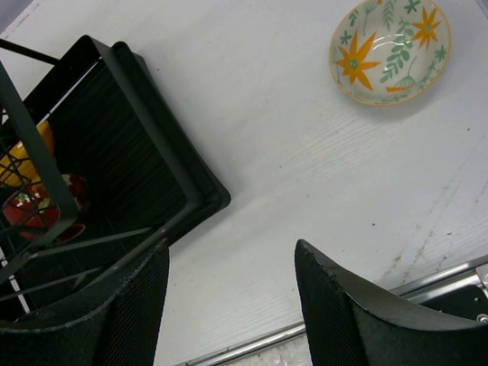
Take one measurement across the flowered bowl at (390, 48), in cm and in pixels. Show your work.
Actual size ≈ 12.1 cm
Opposite edges: (329, 49), (450, 49)
Size in pixels = 450 − 329 = 121 px
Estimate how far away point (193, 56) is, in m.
0.524
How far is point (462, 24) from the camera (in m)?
0.394
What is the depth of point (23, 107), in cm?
28.3
